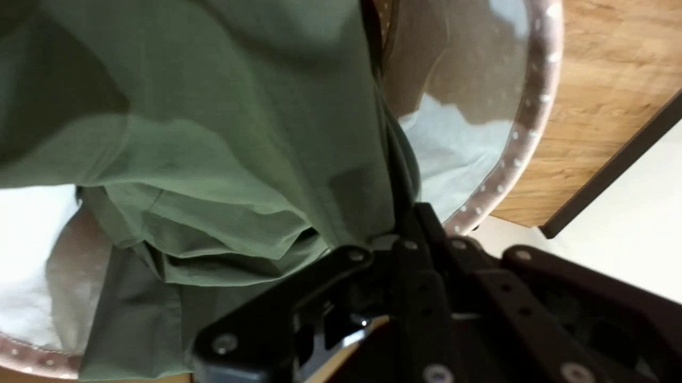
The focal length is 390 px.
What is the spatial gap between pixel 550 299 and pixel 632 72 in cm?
199.3

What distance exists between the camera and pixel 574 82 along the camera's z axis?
5.358 feet

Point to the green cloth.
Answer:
(213, 127)

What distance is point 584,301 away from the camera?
105 millimetres

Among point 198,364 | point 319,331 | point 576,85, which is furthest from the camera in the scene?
point 576,85

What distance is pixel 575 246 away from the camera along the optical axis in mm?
2348

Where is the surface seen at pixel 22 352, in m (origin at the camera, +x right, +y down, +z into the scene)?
(-0.230, 0.116, 0.281)

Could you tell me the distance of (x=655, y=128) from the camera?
191.2 cm

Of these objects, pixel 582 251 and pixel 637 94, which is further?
pixel 582 251

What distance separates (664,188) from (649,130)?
29.1 cm

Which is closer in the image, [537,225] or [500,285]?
[500,285]

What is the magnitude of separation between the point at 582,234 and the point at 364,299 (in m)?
2.598

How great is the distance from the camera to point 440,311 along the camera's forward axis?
0.089 meters

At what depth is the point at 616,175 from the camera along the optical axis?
2084mm

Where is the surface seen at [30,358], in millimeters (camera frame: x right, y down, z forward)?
(-226, 120, 283)

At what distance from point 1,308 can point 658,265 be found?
2471 mm

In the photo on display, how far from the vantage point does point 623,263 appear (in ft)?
6.860

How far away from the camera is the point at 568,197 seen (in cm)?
232.5
